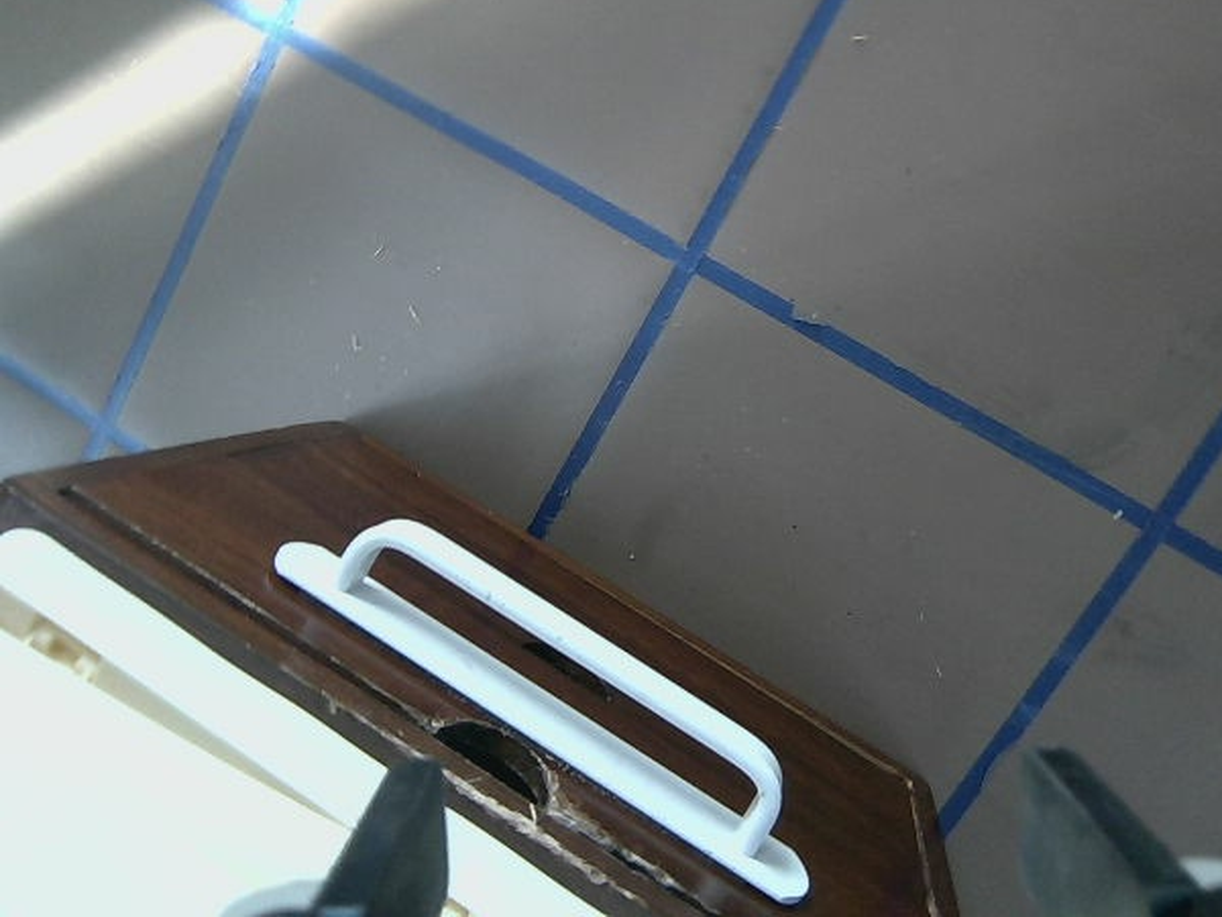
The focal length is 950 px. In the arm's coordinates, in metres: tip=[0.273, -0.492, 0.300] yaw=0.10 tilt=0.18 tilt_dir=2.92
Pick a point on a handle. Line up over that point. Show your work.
Handle: pixel (736, 840)
Going straight down, the gripper lands at: (790, 521)
Offset right in the picture ~ -0.013 m
Offset up in the picture ~ -0.079 m
Picture right, in the arm's axes = (cos(yaw), sin(yaw)) = (cos(0.10), sin(0.10)) = (0.995, 0.100)
Picture up, in the arm's axes = (-sin(yaw), cos(yaw)) = (-0.100, 0.995)
Move = offset right * picture right + offset up * picture up = -0.013 * (0.995, 0.100) + (-0.079) * (-0.100, 0.995) = (-0.005, -0.080) m
Goal = tip + move = (0.273, -0.492) + (-0.005, -0.080) = (0.268, -0.572) m
Distance to move = sqrt((-0.005)**2 + (-0.080)**2) = 0.080 m
Lined up already (within 0.02 m)? 0.080 >= 0.02, so no
